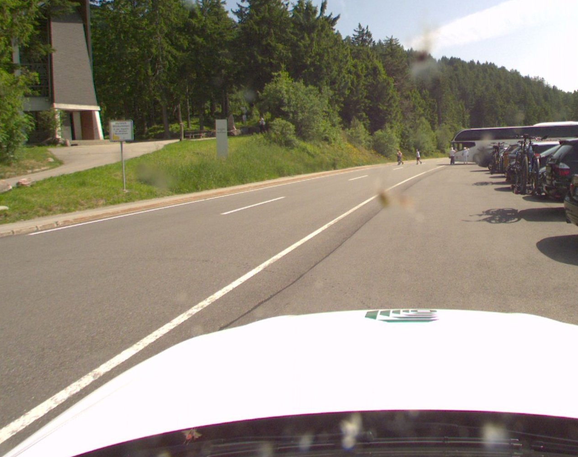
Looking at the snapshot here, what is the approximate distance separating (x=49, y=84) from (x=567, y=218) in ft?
132

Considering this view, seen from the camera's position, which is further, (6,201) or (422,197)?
(6,201)

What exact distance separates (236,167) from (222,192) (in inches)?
274

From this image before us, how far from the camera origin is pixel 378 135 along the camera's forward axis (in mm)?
60935

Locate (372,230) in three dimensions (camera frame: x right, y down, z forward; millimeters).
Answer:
(1526, 67, 7992)

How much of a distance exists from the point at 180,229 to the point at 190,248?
233 cm

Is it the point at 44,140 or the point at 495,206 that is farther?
the point at 44,140

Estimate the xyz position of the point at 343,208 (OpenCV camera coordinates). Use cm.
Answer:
(147, -50, 1163)

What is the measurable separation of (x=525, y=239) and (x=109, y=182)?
17190 mm

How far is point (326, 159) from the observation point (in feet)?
132

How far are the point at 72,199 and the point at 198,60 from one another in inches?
1693

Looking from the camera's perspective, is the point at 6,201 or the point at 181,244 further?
the point at 6,201

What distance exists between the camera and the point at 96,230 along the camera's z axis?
11080 millimetres

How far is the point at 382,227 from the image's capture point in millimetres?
8135

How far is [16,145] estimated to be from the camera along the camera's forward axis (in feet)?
76.6

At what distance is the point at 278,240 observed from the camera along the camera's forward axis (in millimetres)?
8010

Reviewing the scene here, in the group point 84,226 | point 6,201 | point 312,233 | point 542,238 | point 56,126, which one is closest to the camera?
point 542,238

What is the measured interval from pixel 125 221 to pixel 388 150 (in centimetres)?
5165

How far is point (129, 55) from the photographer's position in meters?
55.6

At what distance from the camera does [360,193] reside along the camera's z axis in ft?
49.3

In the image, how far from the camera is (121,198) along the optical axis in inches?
723

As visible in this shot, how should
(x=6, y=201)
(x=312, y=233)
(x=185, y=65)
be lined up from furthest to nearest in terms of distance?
1. (x=185, y=65)
2. (x=6, y=201)
3. (x=312, y=233)

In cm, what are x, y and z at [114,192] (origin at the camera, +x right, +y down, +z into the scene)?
(-623, -148, 1851)
